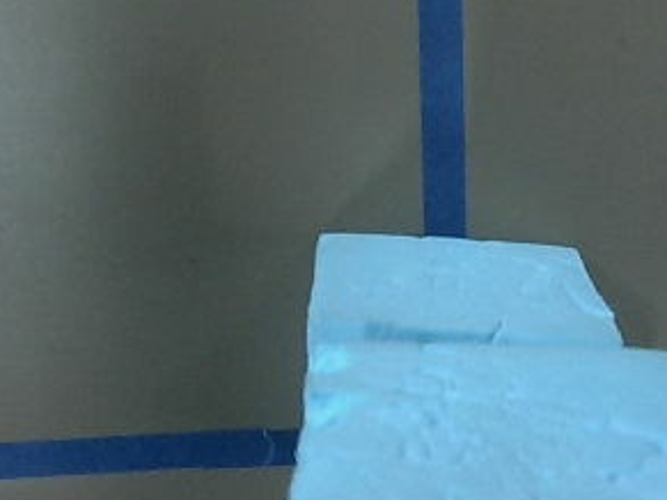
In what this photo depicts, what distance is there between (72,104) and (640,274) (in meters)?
0.14

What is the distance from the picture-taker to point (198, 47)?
0.24 m

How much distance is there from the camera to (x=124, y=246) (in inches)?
10.11

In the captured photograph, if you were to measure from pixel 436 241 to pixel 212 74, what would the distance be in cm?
6.5

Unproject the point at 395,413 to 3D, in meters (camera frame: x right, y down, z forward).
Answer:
(0.009, 0.023, 0.150)

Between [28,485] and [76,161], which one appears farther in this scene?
[28,485]

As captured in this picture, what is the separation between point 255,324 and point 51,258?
5.0cm

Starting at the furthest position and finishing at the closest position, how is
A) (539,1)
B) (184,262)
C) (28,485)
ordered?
(28,485) → (184,262) → (539,1)

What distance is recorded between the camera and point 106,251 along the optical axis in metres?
0.26

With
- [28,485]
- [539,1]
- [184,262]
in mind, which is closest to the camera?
[539,1]

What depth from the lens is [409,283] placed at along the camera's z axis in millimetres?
229

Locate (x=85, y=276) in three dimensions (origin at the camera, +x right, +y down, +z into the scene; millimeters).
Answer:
(-58, 6, 260)

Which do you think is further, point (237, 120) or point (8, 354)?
point (8, 354)

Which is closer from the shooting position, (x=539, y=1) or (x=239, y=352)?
(x=539, y=1)

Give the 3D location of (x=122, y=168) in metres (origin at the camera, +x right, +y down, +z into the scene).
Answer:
(-0.049, -0.019, 0.251)

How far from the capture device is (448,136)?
0.24m

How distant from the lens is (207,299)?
260mm

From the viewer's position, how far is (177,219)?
0.25 m

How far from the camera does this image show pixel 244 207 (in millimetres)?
252

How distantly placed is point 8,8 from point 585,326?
144 millimetres

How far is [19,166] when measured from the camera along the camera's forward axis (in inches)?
9.91

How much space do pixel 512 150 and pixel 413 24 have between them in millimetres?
37

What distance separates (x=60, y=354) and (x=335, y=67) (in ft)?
0.32
